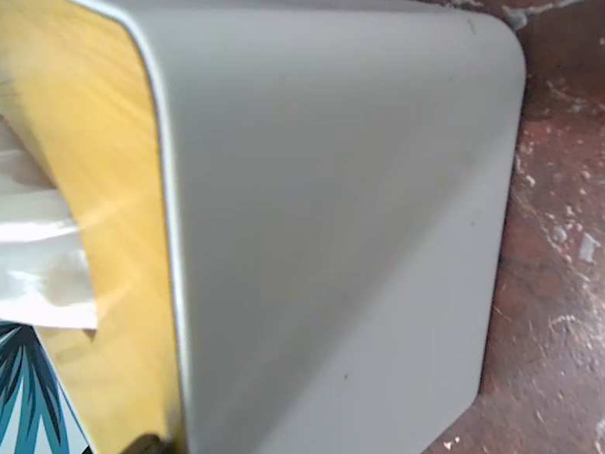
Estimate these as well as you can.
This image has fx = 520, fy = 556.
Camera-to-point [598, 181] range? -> About 12 centimeters.
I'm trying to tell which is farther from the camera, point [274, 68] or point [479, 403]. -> Point [479, 403].
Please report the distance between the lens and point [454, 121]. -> About 11 centimeters.
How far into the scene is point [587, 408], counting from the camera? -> About 14 centimeters.
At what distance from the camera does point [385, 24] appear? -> About 10 centimeters.
